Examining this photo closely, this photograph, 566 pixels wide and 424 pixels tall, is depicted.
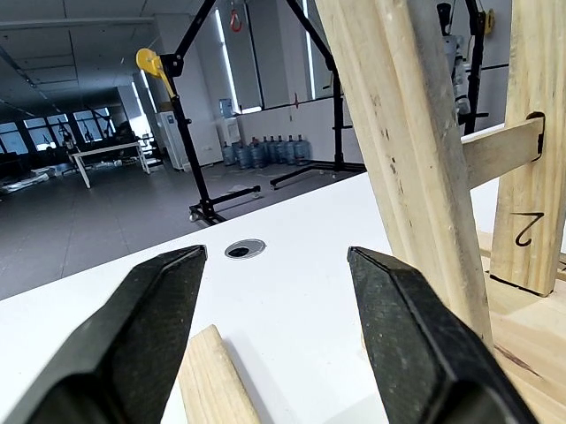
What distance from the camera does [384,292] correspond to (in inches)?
2.78

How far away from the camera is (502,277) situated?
0.21 metres

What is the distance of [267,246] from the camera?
37.4cm

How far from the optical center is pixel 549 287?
0.625ft

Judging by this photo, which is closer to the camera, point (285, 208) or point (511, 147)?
point (511, 147)

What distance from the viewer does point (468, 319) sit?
0.13 m

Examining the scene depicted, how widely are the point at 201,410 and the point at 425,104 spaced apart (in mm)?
186

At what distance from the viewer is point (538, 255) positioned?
185 millimetres

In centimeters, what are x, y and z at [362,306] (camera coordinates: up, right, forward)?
(-2.4, 2.6, 8.7)

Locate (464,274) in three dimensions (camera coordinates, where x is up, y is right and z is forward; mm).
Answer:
(-19, 82, 122)

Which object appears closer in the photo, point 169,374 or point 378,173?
point 169,374

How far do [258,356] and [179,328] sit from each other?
152mm

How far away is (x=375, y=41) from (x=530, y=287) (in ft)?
0.69

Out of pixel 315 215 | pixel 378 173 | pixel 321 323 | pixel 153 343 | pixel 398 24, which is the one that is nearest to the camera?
pixel 153 343

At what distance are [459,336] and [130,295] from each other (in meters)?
0.07

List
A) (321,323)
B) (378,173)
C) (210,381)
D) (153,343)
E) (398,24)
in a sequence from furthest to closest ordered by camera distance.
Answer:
(321,323) > (210,381) > (378,173) > (398,24) > (153,343)

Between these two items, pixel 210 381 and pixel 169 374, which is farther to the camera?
pixel 210 381

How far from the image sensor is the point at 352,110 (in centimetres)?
11.6

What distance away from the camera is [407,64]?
91mm

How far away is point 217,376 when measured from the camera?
171mm

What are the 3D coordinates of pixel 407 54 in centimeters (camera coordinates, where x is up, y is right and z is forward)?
(5.9, 4.1, 9.0)

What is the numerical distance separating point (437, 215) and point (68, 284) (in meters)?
0.44

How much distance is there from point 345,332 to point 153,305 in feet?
0.61
